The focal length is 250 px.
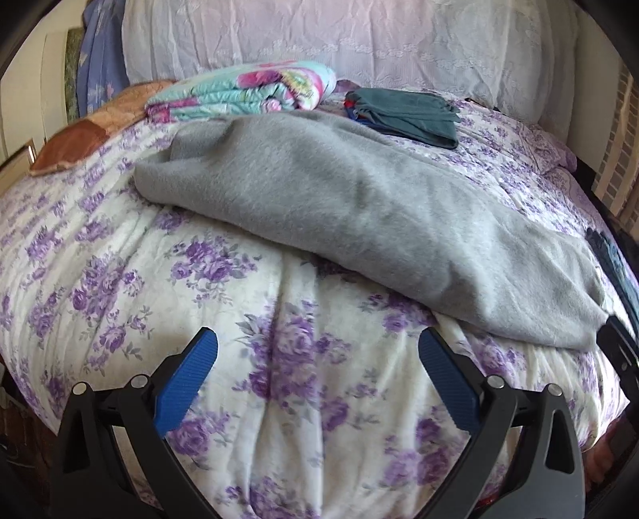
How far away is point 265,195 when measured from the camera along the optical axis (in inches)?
5.80

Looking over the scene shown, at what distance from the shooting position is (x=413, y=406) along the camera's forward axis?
10.5cm

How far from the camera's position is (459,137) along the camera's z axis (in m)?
0.56

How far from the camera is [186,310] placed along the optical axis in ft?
0.41

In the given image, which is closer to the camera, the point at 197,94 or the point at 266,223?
the point at 266,223

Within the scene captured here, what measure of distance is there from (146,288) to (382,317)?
0.501 feet

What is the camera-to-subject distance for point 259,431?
0.325 feet

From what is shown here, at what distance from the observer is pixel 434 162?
0.23m

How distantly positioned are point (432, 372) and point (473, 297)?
0.209 ft

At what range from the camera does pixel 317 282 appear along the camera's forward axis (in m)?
0.17

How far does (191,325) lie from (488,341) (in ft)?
0.61

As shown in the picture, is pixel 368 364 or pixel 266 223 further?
pixel 266 223

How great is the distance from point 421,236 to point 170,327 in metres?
0.15

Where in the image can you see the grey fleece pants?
(360, 208)

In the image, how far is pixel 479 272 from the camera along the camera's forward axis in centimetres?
12.9

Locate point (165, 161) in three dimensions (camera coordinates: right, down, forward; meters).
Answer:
(-0.154, -0.102, 0.200)

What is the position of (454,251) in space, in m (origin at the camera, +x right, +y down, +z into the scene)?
(0.081, -0.006, 0.129)

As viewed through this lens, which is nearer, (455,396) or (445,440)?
(455,396)
